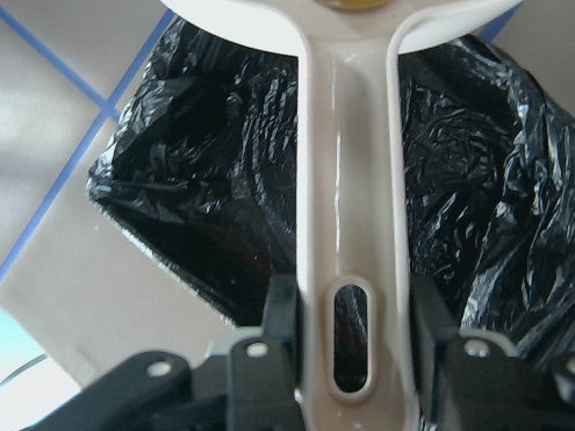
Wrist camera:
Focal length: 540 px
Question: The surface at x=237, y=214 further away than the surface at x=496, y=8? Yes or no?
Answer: Yes.

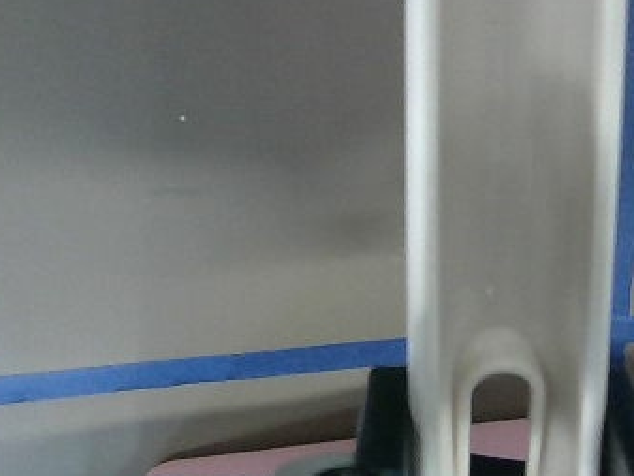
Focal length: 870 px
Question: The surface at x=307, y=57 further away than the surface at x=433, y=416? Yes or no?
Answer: Yes.

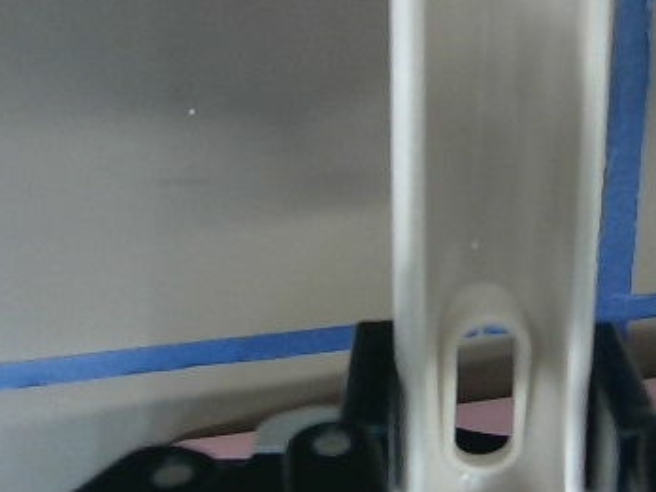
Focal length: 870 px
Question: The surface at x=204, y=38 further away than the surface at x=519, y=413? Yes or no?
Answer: Yes.

